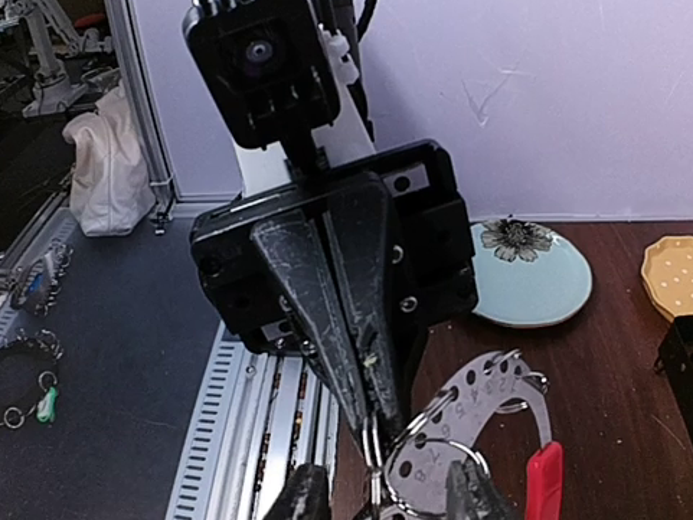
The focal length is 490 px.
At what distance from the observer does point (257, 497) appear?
16.55 inches

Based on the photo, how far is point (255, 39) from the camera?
0.118 meters

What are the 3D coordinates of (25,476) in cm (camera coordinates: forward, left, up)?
(42.5, 35.3, -24.1)

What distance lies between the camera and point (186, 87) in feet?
2.171

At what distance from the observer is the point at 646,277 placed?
0.561 metres

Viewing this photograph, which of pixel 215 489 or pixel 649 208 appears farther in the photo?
pixel 649 208

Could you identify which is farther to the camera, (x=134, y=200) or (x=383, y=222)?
(x=134, y=200)

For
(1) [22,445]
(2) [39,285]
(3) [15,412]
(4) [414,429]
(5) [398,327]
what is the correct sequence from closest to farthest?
(4) [414,429]
(5) [398,327]
(1) [22,445]
(3) [15,412]
(2) [39,285]

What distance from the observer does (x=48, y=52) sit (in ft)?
3.452

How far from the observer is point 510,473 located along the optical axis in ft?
1.373

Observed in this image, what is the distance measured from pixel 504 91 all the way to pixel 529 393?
23.55 inches

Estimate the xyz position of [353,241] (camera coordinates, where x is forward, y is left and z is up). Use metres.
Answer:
(0.143, -0.002, 0.005)

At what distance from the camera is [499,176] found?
28.75 inches

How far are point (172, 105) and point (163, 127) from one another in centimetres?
4.2

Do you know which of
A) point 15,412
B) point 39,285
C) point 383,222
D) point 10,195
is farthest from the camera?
point 10,195

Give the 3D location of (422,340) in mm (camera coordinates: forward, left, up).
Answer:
(173, -27, -29)

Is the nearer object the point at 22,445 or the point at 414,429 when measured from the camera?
the point at 414,429

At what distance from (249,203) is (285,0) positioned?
8.0 centimetres

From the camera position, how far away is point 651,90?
605 millimetres

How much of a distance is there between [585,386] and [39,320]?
70.2 cm

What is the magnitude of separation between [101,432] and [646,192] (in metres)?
0.870

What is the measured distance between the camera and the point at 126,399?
505 mm

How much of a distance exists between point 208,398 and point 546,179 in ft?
1.922
